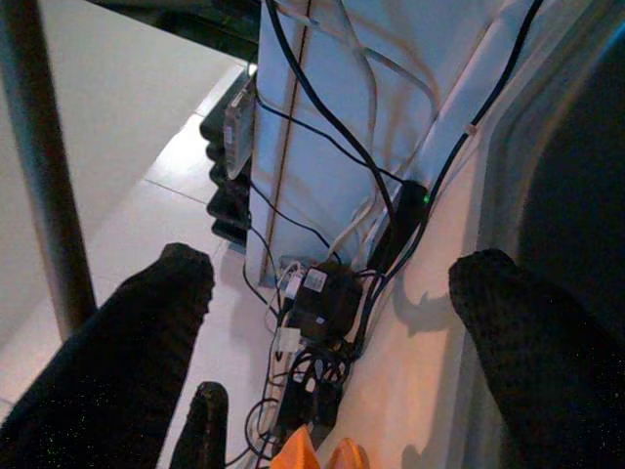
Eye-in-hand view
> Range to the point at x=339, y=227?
61.8cm
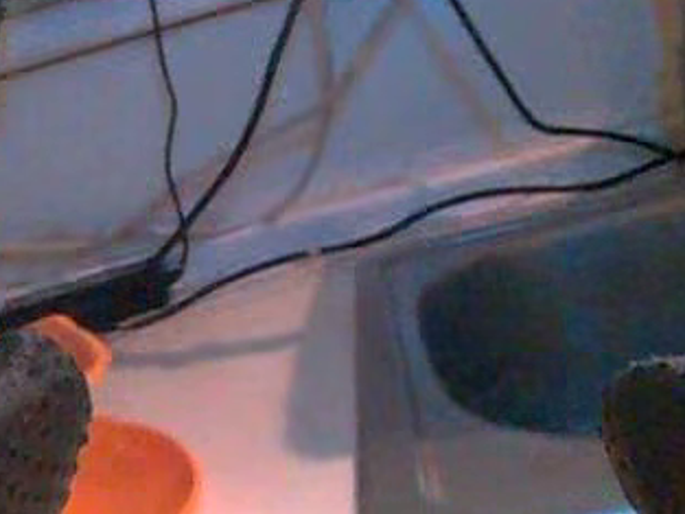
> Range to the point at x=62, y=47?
65.0cm
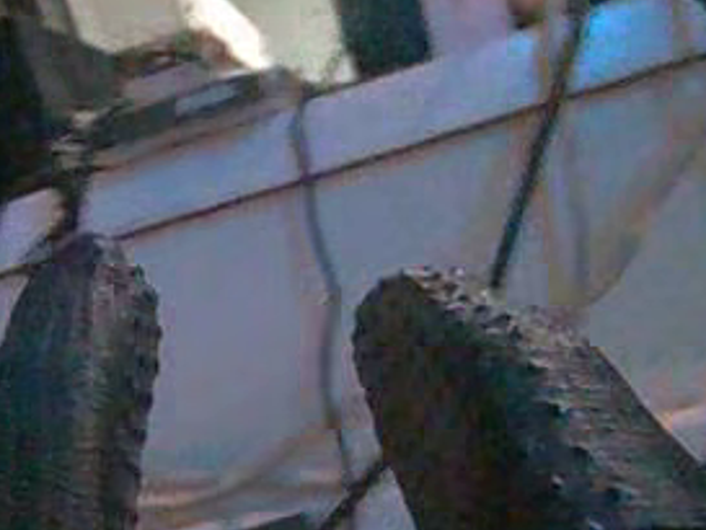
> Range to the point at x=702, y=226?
52.1cm
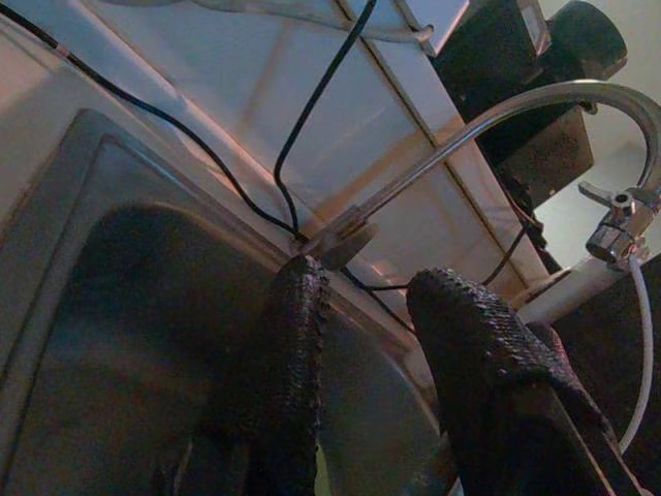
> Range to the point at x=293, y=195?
46.8cm
